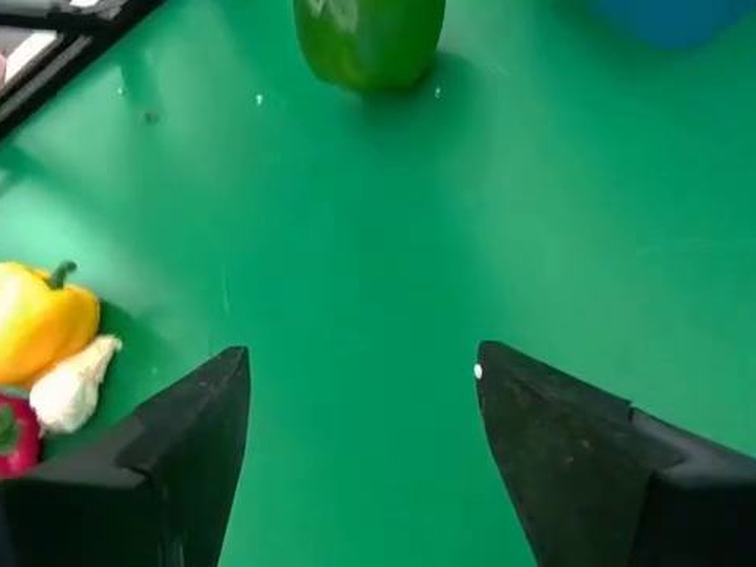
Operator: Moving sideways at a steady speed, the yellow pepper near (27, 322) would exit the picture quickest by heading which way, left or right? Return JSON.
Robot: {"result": "left"}
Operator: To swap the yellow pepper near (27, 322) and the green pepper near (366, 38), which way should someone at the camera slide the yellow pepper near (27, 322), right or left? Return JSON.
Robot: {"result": "right"}
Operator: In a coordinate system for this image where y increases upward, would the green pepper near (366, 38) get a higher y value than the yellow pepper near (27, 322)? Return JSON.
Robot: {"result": "yes"}
